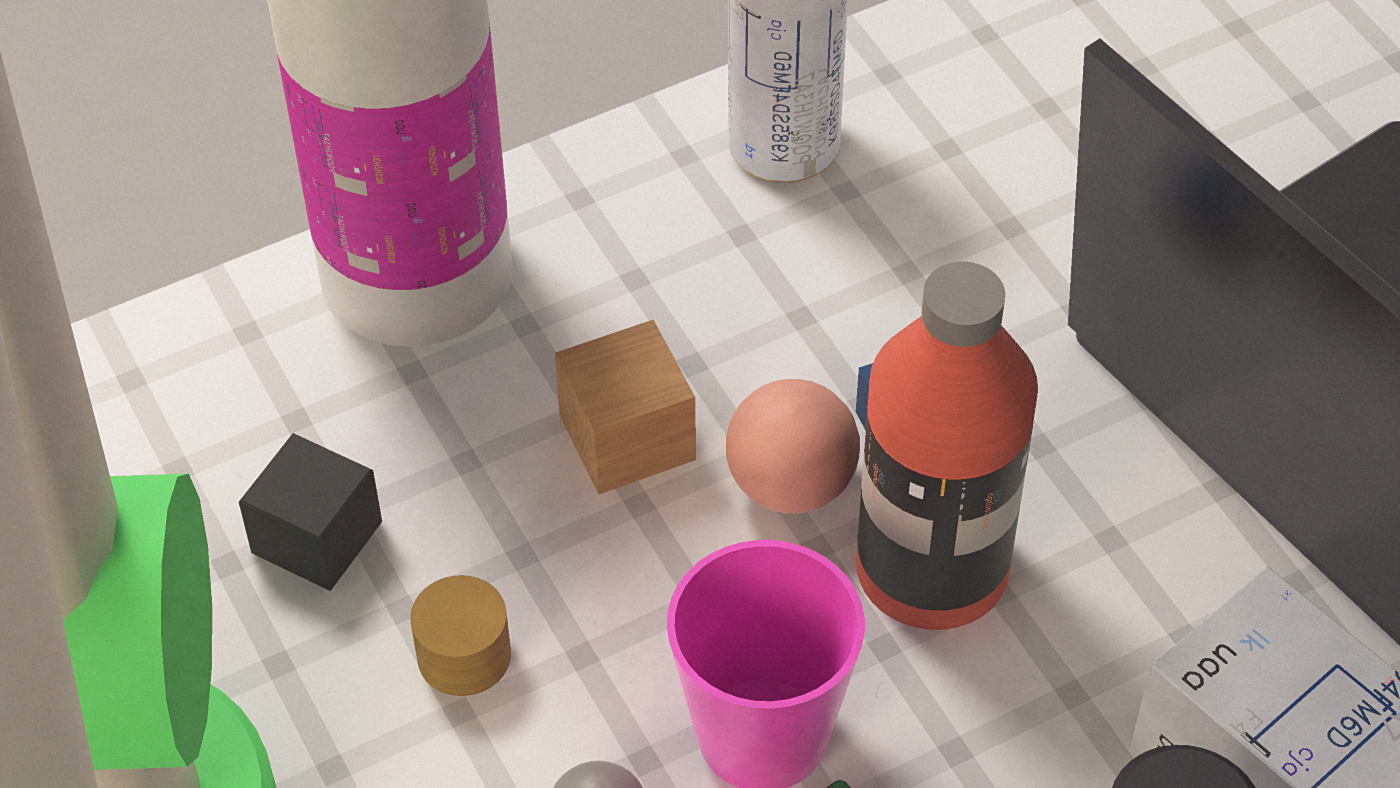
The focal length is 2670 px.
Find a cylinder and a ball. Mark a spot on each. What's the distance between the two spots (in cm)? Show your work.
Cylinder: pixel (461, 635), depth ~ 106.8 cm
Ball: pixel (792, 446), depth ~ 109.7 cm
Difference across the image ~ 15.3 cm
Depth difference = 109.7 - 106.8 = 2.9 cm
Distance = sqrt(difference across the image**2 + depth difference**2) = sqrt(15.3**2 + 2.9**2) = 15.6 cm
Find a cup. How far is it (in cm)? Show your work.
Location: (764, 651)
Opposite edges: (742, 542), (808, 774)
Apparent size = sqrt((808 - 742)**2 + (774 - 542)**2) = 241 px
Actual size ~ 9.8 cm
Depth = focal length * actual size / apparent size = 2670 * 9.8 / 241 = 108.6 cm
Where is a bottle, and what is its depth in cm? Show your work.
Location: (945, 455)
Opposite edges: (865, 433), (1027, 456)
Apparent size = sqrt((1027 - 865)**2 + (456 - 433)**2) = 164 px
Actual size ~ 6.3 cm
Depth = focal length * actual size / apparent size = 2670 * 6.3 / 164 = 102.6 cm
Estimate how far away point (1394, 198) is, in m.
1.229
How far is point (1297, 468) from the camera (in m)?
1.083
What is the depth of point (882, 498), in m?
1.050
